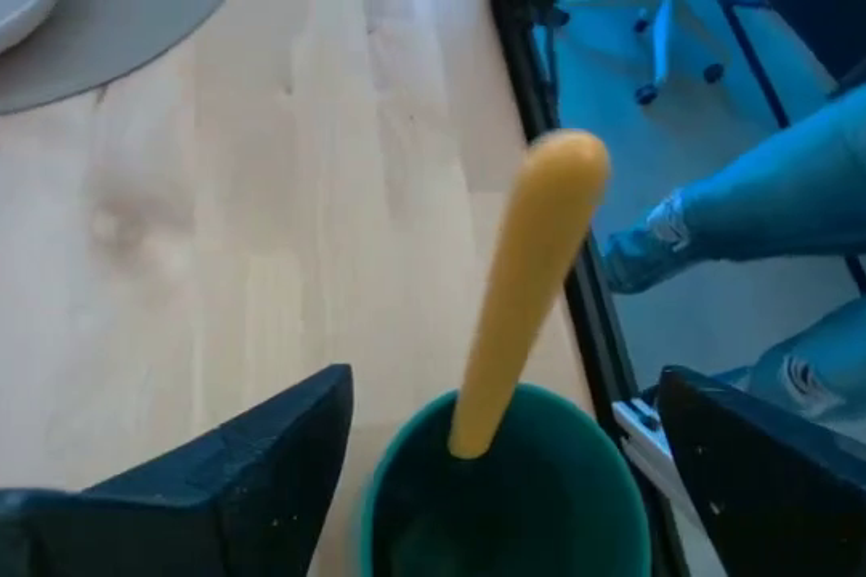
### how do i move the hand so it points straight at the yellow handle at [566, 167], left/right and up/down
[inches]
right by 0.3 in / up by 1.8 in

### Left or right of the gripper: the small green cup?
right

### In the direction the gripper is pointing, how far off is the small green cup? [inches]
1.3 in

